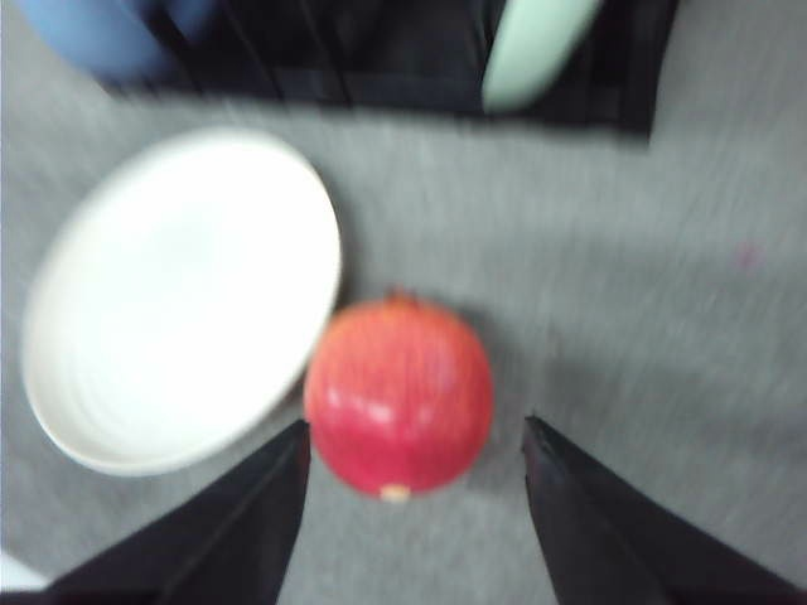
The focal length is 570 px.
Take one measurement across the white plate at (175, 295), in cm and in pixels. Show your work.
Actual size ≈ 20.1 cm
Edges: (65, 454), (296, 152)
Size in pixels = √((296 - 65)² + (454 - 152)²) = 380 px
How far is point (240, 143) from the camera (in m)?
0.34
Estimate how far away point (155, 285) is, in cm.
35.0
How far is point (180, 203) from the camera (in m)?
0.37
